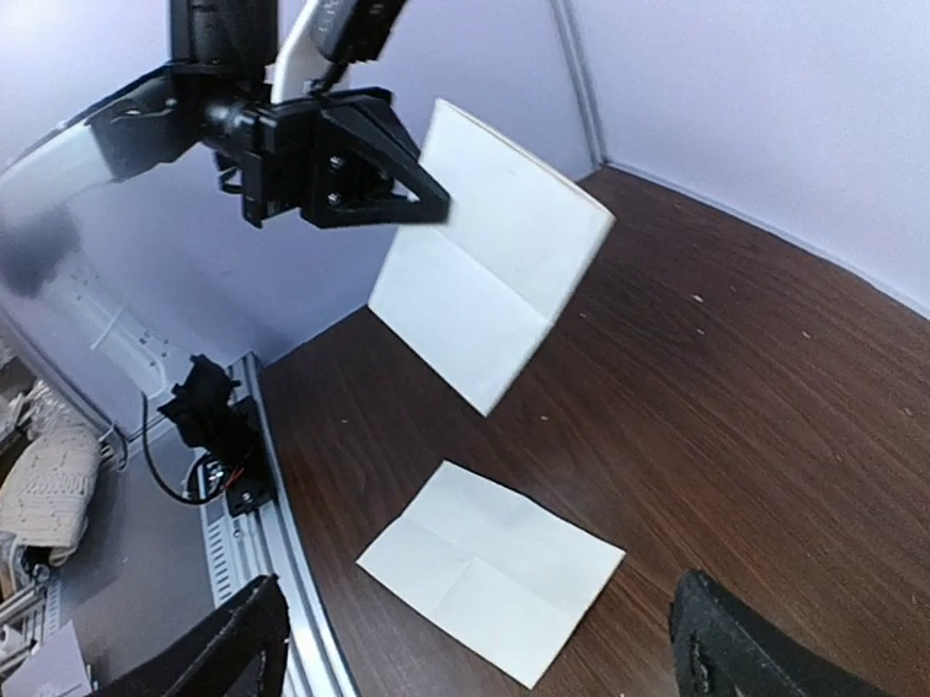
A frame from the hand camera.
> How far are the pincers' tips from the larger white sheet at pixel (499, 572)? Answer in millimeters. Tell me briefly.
327 mm away.
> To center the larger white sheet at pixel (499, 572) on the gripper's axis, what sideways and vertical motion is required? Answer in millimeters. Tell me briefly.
You'd move 21 mm right and 245 mm down.
